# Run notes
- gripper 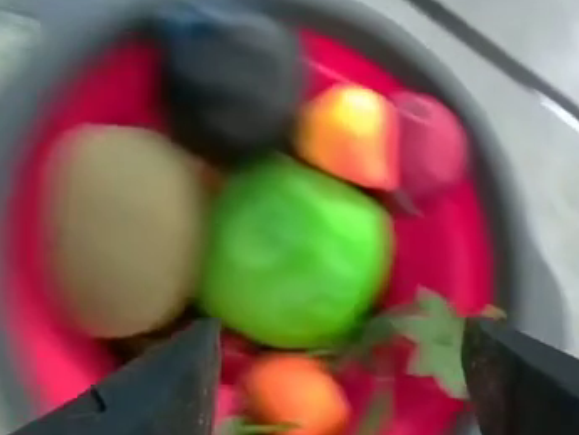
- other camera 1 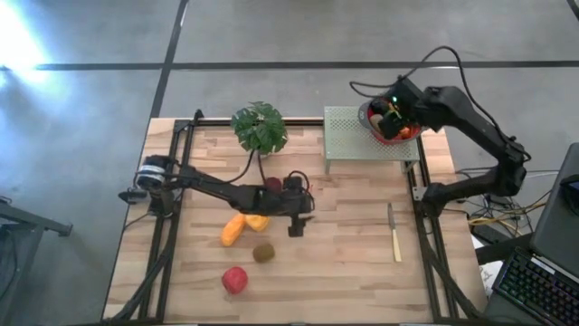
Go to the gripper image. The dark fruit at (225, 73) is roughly 1.8 inches across.
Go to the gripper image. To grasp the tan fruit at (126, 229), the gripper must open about 2.0 inches.
